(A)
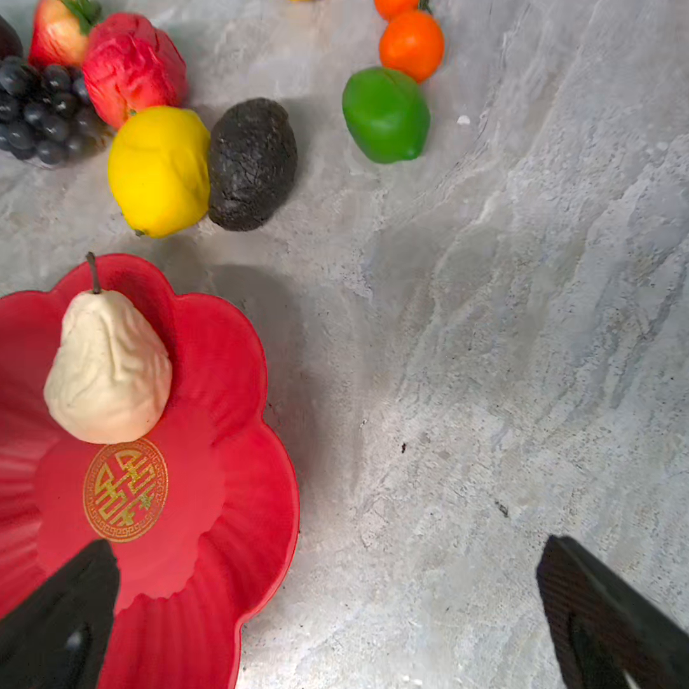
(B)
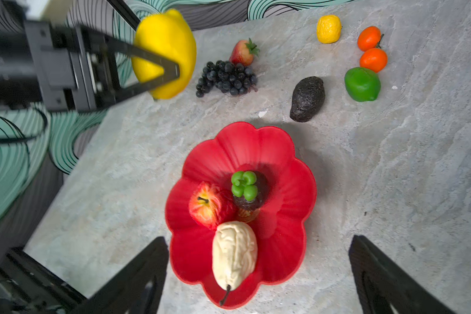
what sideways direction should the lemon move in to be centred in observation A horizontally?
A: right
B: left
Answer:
A
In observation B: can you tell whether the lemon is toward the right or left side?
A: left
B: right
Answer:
B
